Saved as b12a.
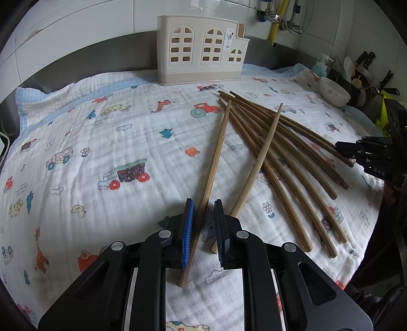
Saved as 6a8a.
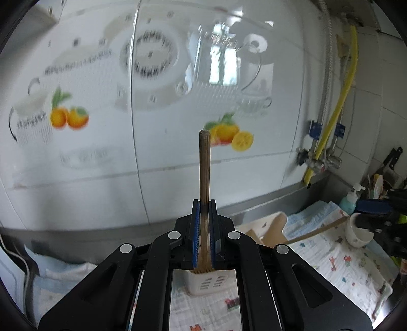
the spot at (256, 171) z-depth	31.3cm
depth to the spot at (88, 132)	16.1cm
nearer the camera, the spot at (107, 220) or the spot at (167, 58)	the spot at (167, 58)
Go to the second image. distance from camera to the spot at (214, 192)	29.3cm
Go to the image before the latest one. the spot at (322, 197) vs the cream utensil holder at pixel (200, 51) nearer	the spot at (322, 197)
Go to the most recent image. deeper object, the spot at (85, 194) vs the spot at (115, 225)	the spot at (115, 225)
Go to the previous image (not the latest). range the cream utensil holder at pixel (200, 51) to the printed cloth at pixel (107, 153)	23.8cm
